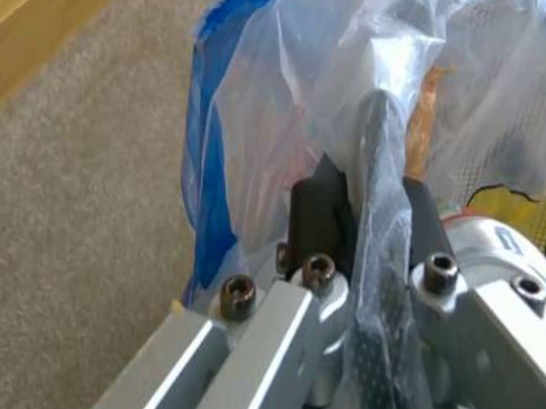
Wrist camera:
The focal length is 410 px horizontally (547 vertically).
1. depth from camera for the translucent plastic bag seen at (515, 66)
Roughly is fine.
20 cm, roughly.
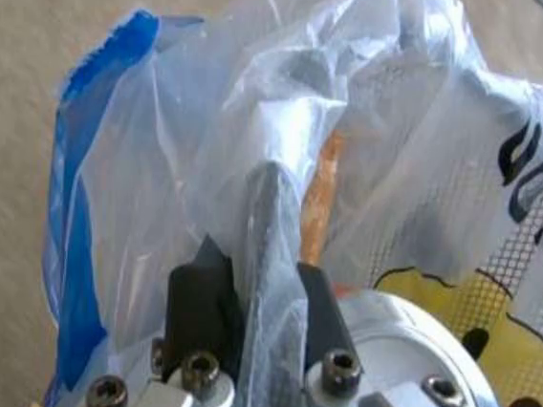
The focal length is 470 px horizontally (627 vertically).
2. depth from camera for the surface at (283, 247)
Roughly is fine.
12 cm, roughly.
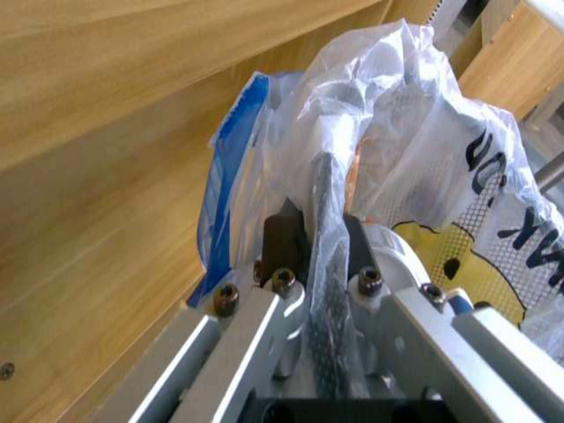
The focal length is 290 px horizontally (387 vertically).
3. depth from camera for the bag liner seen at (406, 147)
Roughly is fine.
22 cm, roughly.
